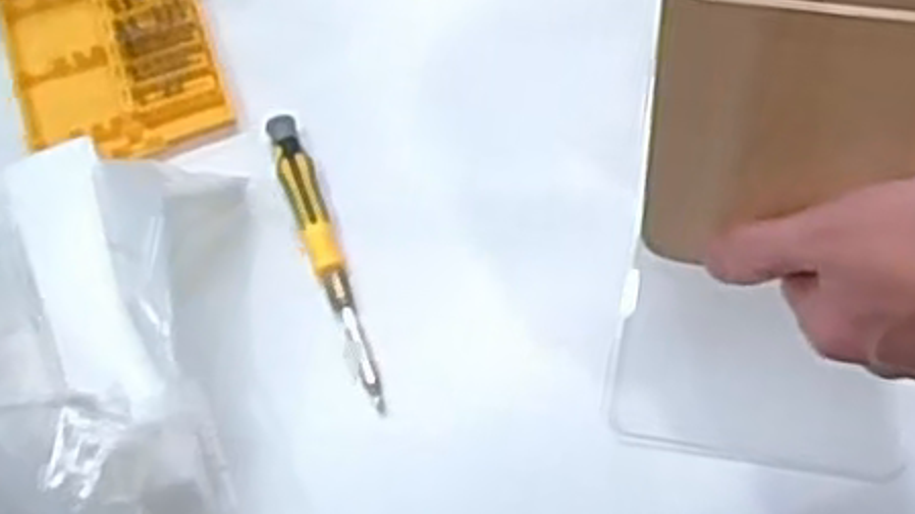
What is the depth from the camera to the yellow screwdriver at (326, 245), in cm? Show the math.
Edges: (276, 114), (381, 412)
Physical size across the view ≈ 17.0 cm
Apparent size = sqrt((381 - 276)^2 + (412 - 114)^2) = 316 px
Focal length ≈ 1350 px
Distance = focal length * physical size / apparent size = 1350 * 17.0 / 316 = 72.6 cm
